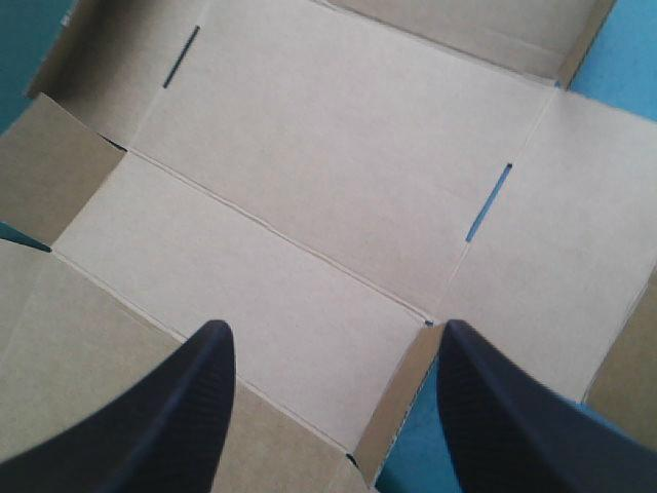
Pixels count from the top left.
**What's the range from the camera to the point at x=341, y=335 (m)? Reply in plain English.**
Seen from the camera, the point at x=341, y=335 lies at a depth of 0.353 m.

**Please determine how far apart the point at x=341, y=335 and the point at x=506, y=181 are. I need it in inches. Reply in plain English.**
Taking depth into account, the point at x=341, y=335 and the point at x=506, y=181 are 6.0 in apart.

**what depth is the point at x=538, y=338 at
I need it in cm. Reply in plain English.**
Relative to the camera, the point at x=538, y=338 sits at a depth of 32.0 cm.

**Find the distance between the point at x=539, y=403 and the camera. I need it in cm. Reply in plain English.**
The camera sees the point at x=539, y=403 at a depth of 8.3 cm.

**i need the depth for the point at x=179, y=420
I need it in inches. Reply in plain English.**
The depth of the point at x=179, y=420 is 3.3 in.

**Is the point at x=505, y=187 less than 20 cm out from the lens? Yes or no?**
no

